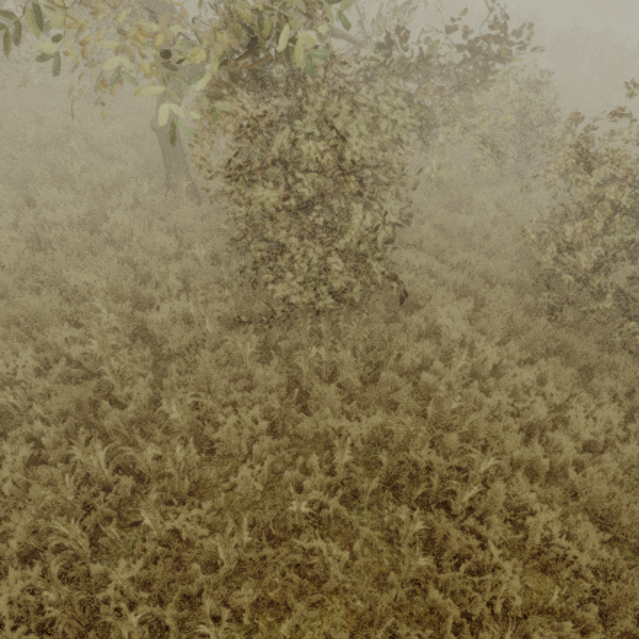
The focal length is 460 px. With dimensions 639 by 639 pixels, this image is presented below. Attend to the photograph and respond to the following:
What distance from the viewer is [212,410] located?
5.85 m

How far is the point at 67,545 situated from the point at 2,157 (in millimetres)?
9229

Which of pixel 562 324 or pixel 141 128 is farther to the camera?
pixel 141 128

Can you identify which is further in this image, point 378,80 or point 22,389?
point 378,80

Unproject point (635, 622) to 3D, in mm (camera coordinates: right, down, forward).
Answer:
(3281, 3152, 4233)

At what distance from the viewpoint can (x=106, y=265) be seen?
805 centimetres

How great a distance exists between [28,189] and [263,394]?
7326 millimetres

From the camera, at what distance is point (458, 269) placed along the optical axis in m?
8.61

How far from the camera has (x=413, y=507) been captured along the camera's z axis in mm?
5242

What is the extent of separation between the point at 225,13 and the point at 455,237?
635 cm

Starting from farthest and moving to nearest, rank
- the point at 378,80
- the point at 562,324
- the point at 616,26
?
the point at 616,26 > the point at 562,324 > the point at 378,80

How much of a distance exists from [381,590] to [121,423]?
11.8ft

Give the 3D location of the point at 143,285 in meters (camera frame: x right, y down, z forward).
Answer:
(-2.73, -0.50, 7.84)

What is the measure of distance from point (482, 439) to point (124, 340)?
502 cm

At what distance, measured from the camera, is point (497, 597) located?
445 centimetres

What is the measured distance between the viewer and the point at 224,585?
449 centimetres

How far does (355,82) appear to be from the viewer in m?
6.70

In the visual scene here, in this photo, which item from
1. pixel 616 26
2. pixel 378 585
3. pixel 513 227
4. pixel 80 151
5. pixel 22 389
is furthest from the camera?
pixel 616 26

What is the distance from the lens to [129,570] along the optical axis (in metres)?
4.68

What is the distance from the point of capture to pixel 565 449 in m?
5.72

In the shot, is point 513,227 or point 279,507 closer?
point 279,507

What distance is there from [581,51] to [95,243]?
75.3 ft

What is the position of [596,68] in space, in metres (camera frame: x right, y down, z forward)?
(12.55, -11.24, 20.47)
